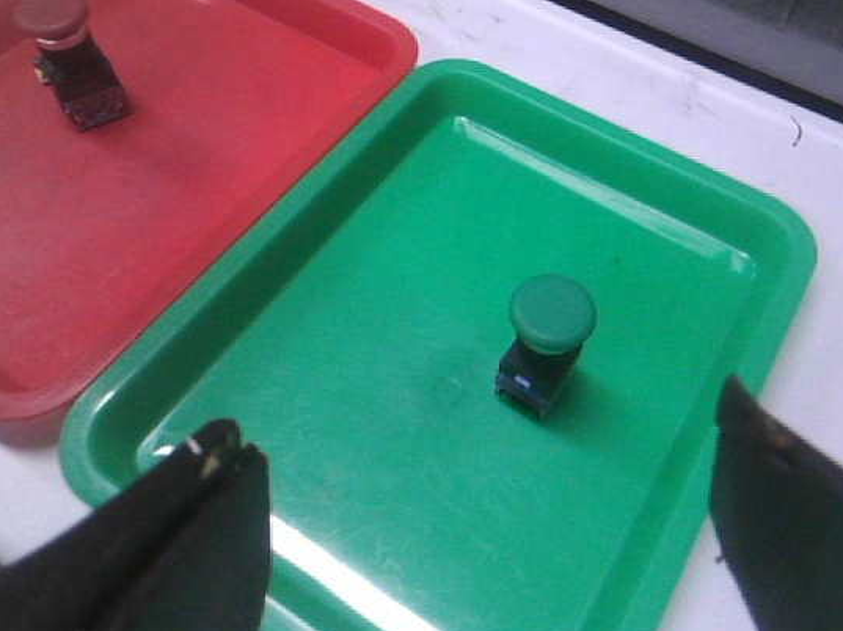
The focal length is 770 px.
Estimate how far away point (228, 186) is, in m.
0.454
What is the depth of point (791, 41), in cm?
50.4
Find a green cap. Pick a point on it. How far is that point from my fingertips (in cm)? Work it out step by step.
Where the fingertips would meet: pixel (489, 470), depth ≈ 11.7 cm
Green cap: pixel (553, 311), depth ≈ 33.4 cm
Forward = object depth − fingertip depth = 33.4 − 11.7 = 21.7 cm
Right of the fingertips ≈ 3.3 cm
Down from the fingertips ≈ -0.9 cm
Total distance = √(forward² + right² + down²) = √(21.7² + 3.3² + (-0.9)²) = 22.0 cm
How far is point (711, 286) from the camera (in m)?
0.437
